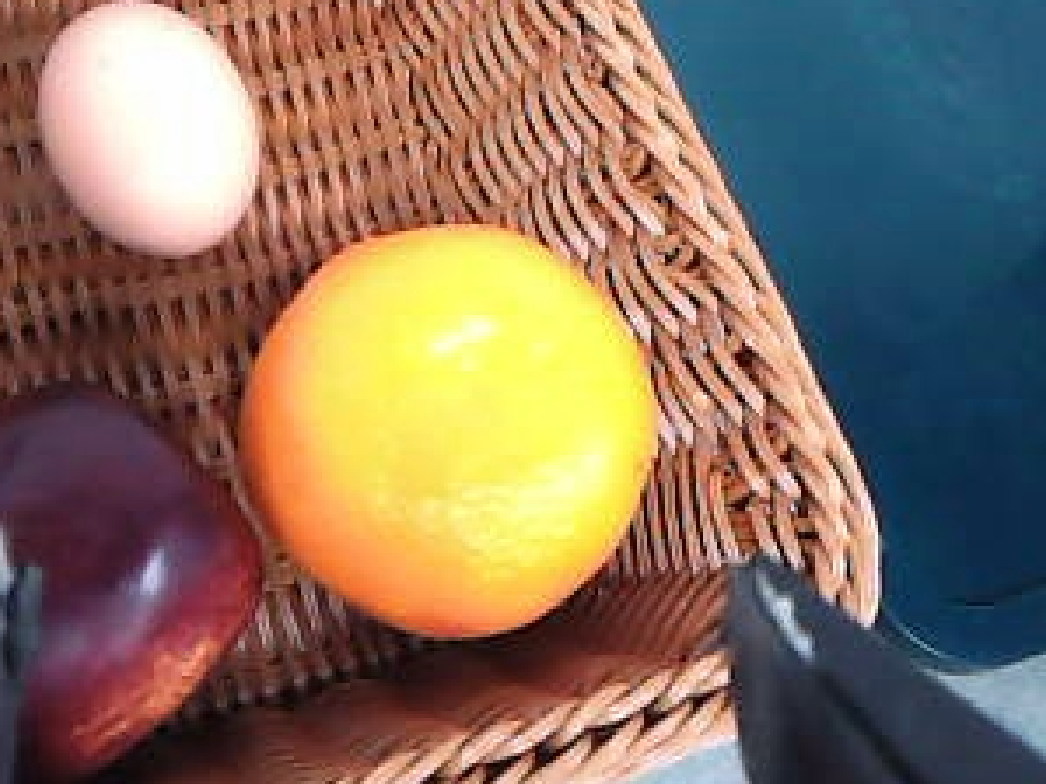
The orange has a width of 0.072 m.
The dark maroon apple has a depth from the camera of 0.261 m.
